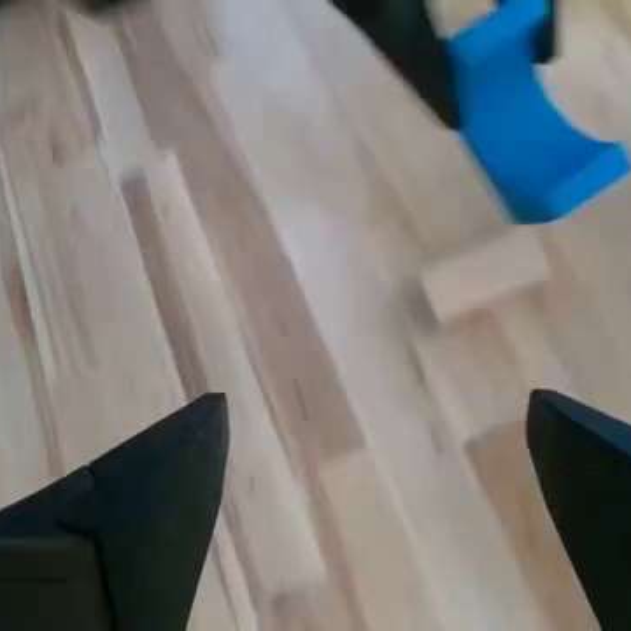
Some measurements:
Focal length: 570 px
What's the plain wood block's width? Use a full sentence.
To fit around the plain wood block, the fingers should spread 0.030 meters.
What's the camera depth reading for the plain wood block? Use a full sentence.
The photo places the plain wood block at a depth of 0.288 meters.
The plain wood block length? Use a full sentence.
A ruler laid along the plain wood block would read about 0.063 meters.
